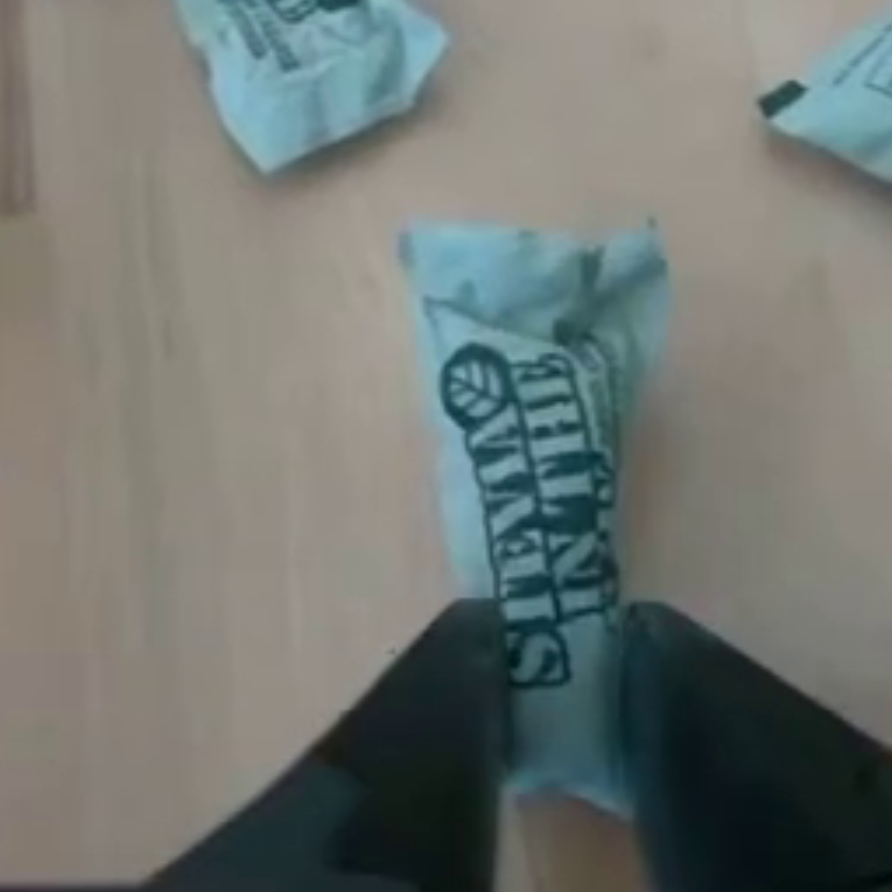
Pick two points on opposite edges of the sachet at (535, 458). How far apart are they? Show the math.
Physical size ≈ 5.0 cm
Edges: (535, 232), (535, 788)
Size in the image = 788 - 232 = 556 px
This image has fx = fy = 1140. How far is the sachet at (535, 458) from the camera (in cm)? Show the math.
Depth = focal length × physical size / size in the image = 1140 × 5.0 / 556 = 10.3 cm
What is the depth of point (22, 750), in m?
0.118
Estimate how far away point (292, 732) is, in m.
0.114
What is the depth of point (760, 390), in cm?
11.7
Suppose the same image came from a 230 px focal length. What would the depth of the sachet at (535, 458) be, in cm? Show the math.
Depth = focal length × physical size / size in the image = 230 × 5.0 / 556 = 2.1 cm
